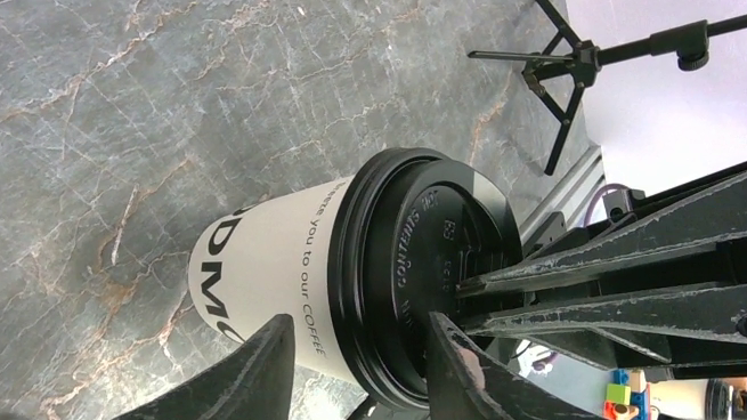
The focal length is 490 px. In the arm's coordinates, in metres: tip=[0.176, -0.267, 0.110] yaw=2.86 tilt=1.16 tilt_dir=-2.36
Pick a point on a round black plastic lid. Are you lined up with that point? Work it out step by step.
Round black plastic lid: at (417, 257)
Where the gripper would land if it went straight down: (357, 325)
Offset right in the picture ≈ 0.010 m
Offset up in the picture ≈ 0.020 m
Picture right, in the arm's axes = (cos(yaw), sin(yaw)) = (cos(2.86), sin(2.86)) = (-0.961, 0.278)
Picture up, in the arm's axes = (-sin(yaw), cos(yaw)) = (-0.278, -0.961)
Move = offset right * picture right + offset up * picture up = 0.010 * (-0.961, 0.278) + 0.020 * (-0.278, -0.961) = (-0.015, -0.016) m
New position = tip + move = (0.176, -0.267) + (-0.015, -0.016) = (0.161, -0.283) m
Length of the move = sqrt((-0.015)^2 + (-0.016)^2) = 0.022 m
Lined up (within 0.02 m)? 0.022 >= 0.02, so no
